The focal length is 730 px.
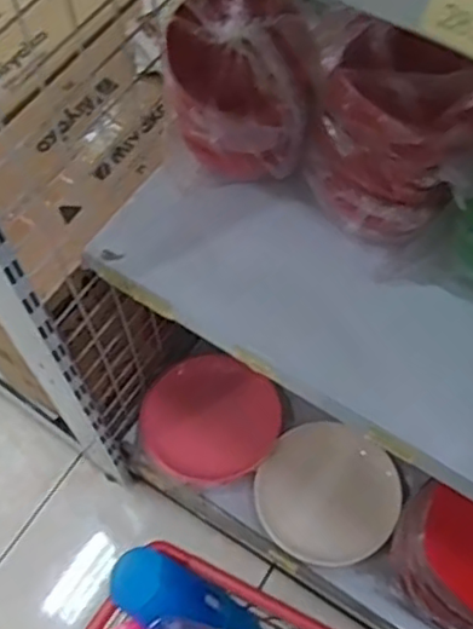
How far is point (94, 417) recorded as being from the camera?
101.0 cm

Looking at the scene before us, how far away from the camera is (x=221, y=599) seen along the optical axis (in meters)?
0.705

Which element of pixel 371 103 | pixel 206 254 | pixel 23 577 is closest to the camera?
pixel 371 103

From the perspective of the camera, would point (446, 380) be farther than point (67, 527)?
No

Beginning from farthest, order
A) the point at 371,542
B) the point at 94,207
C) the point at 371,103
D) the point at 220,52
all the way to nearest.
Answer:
the point at 371,542, the point at 94,207, the point at 220,52, the point at 371,103

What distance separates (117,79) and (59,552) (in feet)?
2.745

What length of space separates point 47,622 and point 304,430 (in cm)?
57.9

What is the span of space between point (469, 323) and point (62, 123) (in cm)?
57.8

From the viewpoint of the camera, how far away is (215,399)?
1.169 meters

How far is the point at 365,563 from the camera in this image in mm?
1114

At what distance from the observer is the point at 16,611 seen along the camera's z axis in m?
1.274

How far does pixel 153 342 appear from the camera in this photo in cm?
122.2

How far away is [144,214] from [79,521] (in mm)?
744

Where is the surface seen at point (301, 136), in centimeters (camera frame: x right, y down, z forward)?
(6.5, -17.7, 72.1)

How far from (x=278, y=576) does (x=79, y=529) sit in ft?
1.243

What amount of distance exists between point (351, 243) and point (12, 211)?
16.91 inches

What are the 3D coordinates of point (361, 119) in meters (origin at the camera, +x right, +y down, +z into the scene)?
(0.110, -0.173, 0.643)

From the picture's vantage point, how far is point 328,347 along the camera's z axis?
76.1 centimetres

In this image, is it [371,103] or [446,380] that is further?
[446,380]

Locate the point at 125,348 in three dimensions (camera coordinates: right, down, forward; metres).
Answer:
(-0.172, 0.053, 1.120)

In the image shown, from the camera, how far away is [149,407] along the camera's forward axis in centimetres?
116.8

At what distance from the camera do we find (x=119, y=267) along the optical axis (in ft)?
2.628
